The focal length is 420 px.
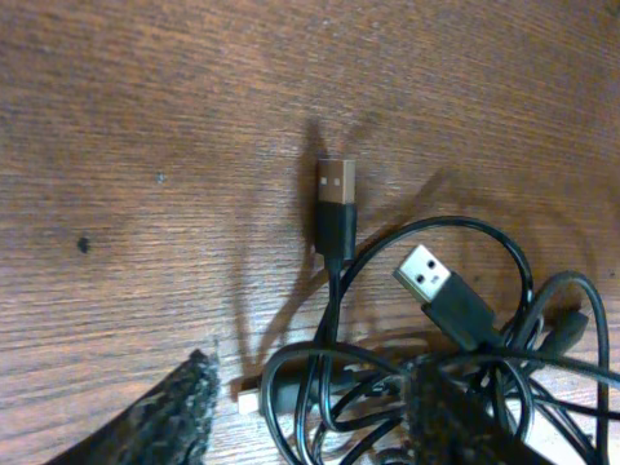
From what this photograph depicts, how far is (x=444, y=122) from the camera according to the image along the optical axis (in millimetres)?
143

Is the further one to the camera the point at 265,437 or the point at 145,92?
the point at 265,437

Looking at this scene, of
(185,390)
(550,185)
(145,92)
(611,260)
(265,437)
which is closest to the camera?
(185,390)

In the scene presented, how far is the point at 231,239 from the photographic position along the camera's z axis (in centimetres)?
12.4

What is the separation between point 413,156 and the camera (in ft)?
0.46

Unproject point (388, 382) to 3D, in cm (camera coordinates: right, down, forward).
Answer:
(2.8, 5.4, 15.1)

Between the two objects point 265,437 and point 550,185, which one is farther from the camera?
point 550,185

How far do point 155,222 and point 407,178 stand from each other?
0.268 ft

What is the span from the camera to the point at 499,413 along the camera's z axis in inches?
6.05

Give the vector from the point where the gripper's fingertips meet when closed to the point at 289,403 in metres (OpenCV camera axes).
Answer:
(-0.008, 0.025, 0.048)

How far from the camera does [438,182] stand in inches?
5.83

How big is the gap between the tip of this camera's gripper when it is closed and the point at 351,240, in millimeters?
48

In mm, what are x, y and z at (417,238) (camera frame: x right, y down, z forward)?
(39, 2, 151)

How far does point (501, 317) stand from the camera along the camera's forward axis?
0.18 m

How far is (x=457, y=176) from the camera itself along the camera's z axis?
15.1cm

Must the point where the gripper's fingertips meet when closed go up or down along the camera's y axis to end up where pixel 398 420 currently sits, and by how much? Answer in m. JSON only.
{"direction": "down", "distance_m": 0.038}

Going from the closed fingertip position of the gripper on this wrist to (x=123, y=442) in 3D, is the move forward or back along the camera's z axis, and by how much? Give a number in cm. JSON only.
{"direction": "back", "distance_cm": 3.6}

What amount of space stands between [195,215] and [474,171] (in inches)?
3.96

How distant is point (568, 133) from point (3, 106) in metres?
0.19

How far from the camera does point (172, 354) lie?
0.414 feet

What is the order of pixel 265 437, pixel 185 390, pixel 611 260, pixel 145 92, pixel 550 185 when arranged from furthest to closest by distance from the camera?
1. pixel 611 260
2. pixel 550 185
3. pixel 265 437
4. pixel 145 92
5. pixel 185 390

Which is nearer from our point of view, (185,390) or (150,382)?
(185,390)

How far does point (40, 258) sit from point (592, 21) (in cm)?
20.3

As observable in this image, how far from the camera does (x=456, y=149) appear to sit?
0.483 ft

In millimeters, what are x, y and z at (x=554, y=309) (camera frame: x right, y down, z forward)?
(114, 36, 191)

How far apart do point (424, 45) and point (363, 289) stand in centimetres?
8.3

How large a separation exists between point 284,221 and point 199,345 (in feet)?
0.15
